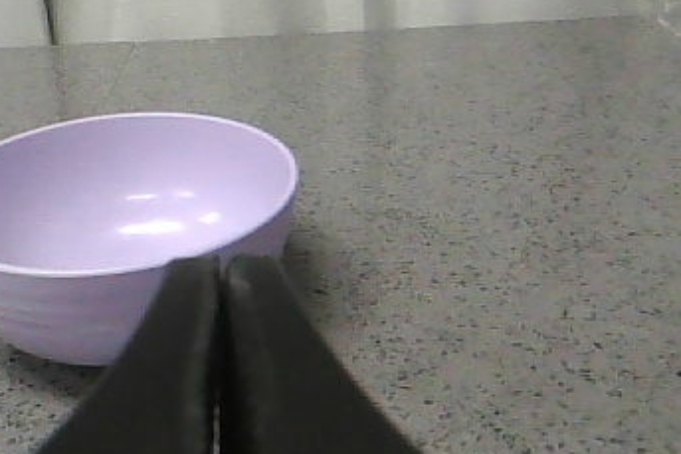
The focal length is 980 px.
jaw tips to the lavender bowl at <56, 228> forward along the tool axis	0.25 m
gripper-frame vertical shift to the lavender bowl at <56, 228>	Down by 0.13 m
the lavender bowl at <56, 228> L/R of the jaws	Left
